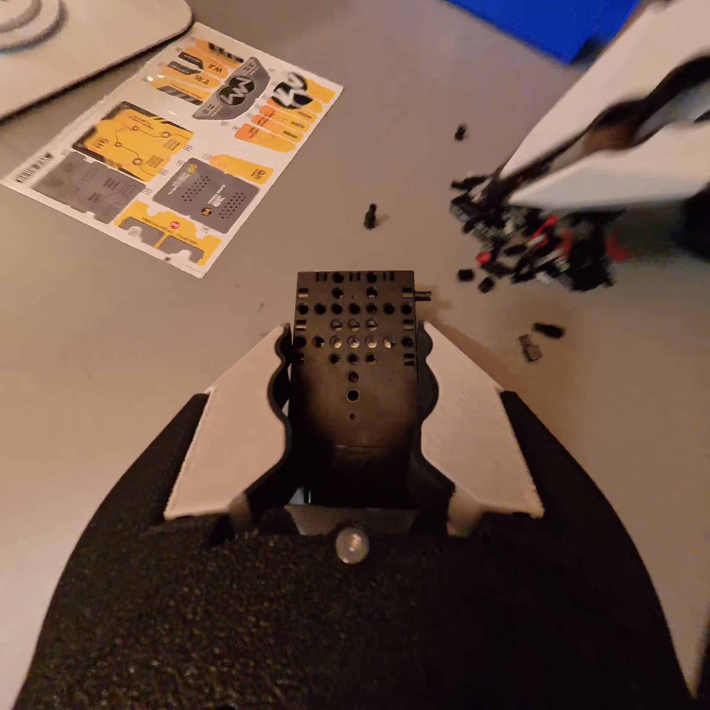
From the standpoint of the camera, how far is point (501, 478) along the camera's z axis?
0.220 ft

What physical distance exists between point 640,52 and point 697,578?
0.785ft

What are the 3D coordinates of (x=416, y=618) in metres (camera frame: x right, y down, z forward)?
(0.009, 0.039, 0.044)

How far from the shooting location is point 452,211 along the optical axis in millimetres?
208

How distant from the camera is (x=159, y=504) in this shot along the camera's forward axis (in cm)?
6.2

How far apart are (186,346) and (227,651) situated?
144mm

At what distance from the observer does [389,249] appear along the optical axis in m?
0.19

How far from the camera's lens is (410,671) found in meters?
0.04

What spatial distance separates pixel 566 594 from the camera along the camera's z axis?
0.05m

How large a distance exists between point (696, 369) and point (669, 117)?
158 millimetres

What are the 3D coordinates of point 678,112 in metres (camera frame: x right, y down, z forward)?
(0.135, -0.102, 0.125)

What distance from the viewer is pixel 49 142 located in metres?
0.18

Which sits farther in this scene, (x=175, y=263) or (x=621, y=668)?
(x=175, y=263)

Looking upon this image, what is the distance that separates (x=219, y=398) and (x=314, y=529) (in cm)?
8.7

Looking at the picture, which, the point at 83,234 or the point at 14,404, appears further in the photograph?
the point at 83,234

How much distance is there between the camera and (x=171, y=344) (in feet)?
0.51

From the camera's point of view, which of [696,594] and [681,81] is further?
[696,594]
